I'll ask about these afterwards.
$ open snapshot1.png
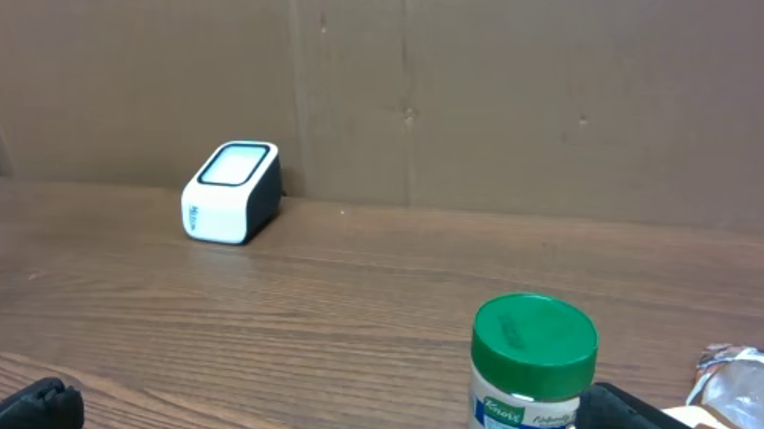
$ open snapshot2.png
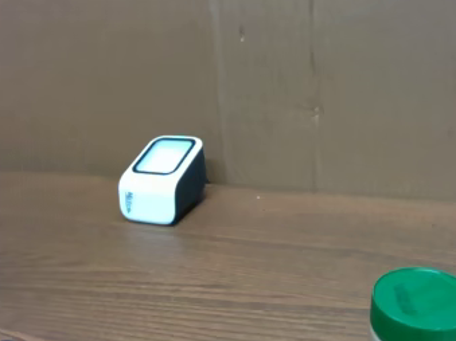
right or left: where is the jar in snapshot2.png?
Right.
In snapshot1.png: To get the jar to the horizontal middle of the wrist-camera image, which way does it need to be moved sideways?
Left.
